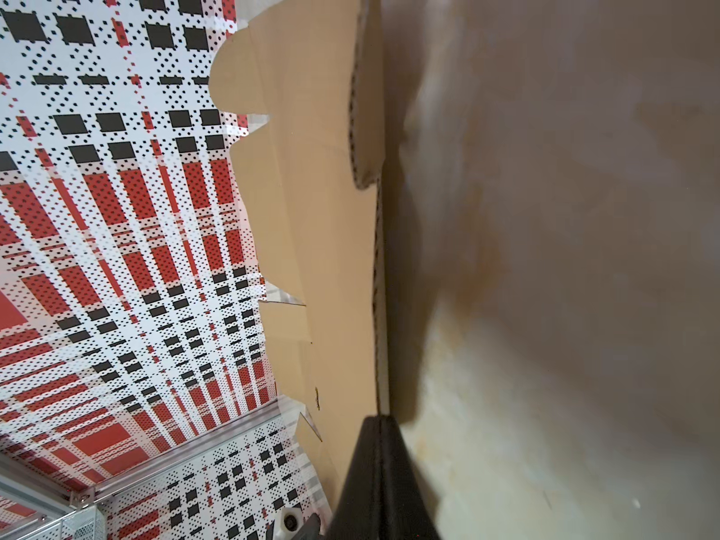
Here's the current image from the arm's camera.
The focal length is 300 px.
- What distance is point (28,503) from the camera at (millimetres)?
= 585
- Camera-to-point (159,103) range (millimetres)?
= 359
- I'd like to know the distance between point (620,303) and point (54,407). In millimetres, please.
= 760
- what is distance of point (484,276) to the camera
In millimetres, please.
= 93
